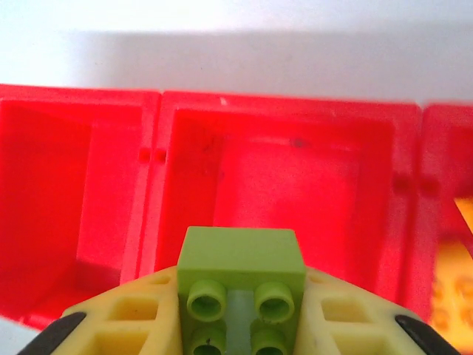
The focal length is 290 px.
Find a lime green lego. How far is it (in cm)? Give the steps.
Location: (242, 275)
Endpoints: (179, 291), (303, 291)
Apparent span = 303 - 179 = 124 px
Real span ≈ 3.1 cm
Depth = focal length × real span / apparent span = 290 × 3.1 / 124 = 7.2 cm
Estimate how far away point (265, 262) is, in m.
0.07
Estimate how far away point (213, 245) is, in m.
0.08
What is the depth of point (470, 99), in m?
0.18
